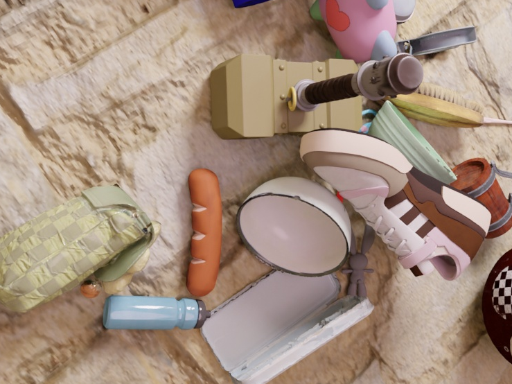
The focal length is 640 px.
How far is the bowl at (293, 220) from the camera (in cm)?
83.5
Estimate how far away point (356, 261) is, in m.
0.922
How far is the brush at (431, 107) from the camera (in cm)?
96.9
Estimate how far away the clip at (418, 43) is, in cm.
95.7
